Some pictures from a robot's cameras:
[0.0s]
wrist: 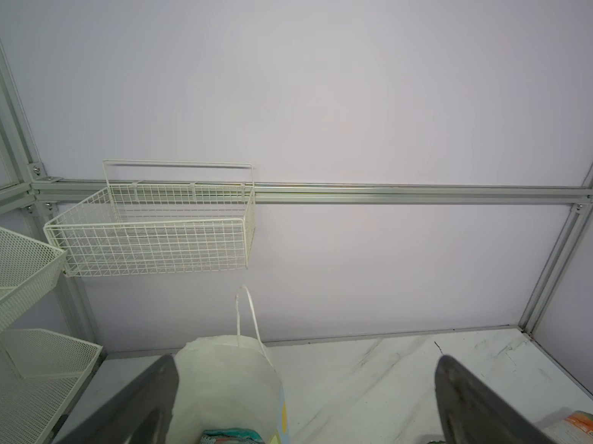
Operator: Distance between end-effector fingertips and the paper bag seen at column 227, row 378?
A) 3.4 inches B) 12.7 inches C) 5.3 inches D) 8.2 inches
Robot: B
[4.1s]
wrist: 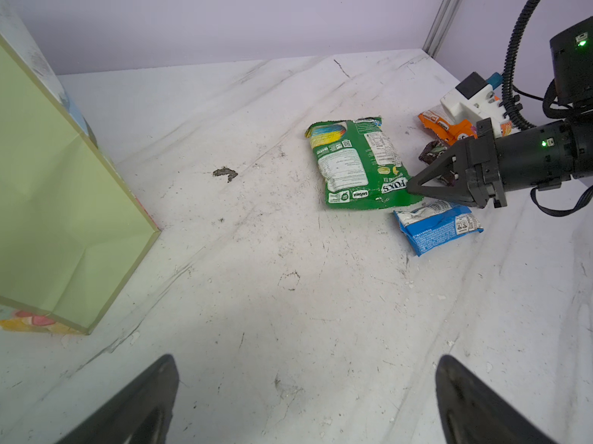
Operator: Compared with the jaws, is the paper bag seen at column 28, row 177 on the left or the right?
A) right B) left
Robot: B
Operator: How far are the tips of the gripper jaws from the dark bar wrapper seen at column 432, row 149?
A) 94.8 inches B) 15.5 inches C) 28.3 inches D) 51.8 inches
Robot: B
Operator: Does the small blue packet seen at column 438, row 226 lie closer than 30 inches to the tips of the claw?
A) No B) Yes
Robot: B
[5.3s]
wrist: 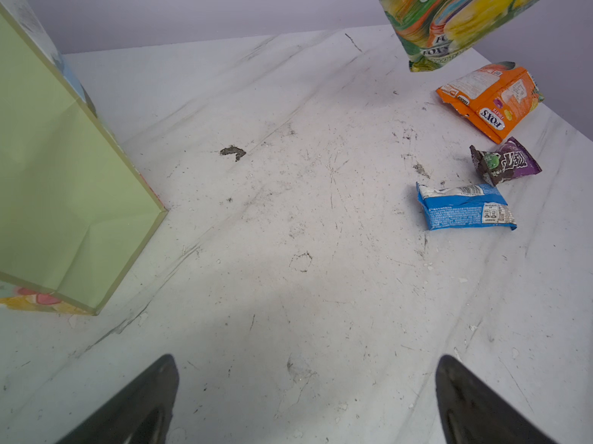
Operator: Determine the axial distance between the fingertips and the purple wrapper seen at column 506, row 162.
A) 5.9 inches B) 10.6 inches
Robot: B
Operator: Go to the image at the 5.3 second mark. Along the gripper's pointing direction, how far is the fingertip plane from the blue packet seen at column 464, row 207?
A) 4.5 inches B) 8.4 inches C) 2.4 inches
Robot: B
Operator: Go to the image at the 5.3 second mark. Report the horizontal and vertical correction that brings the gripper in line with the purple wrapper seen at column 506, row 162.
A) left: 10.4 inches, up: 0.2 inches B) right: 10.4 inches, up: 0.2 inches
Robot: B
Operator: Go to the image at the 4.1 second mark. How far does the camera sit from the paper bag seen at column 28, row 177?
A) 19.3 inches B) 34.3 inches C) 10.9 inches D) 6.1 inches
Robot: D
